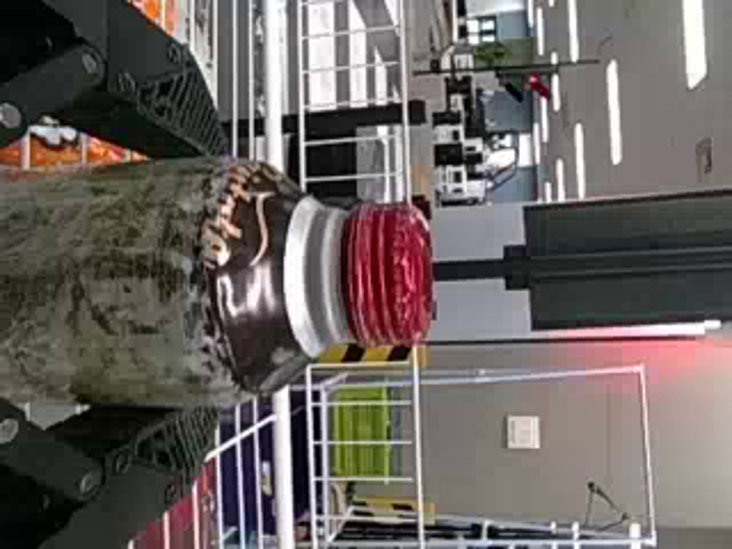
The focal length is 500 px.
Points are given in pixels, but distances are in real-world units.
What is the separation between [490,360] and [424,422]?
362 millimetres

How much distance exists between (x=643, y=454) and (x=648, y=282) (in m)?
0.888

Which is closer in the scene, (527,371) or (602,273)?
(602,273)

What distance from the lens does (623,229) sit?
121.0 cm

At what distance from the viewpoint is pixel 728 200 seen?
45.18 inches

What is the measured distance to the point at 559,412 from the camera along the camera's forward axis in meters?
1.812

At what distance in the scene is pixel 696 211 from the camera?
1.165 meters

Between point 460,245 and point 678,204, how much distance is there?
0.909 metres

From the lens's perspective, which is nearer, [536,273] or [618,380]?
[536,273]

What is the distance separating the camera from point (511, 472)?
185.5cm

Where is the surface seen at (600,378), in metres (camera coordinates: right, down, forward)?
(0.874, 0.389, 1.770)

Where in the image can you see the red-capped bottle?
(145, 287)

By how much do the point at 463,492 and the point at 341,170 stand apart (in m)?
1.389

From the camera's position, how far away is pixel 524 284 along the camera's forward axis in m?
1.185

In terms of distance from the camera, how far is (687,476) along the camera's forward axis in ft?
5.626

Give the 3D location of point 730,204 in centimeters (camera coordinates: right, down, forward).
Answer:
(90.7, -17.4, 114.4)

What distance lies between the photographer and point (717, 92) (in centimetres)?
311.7
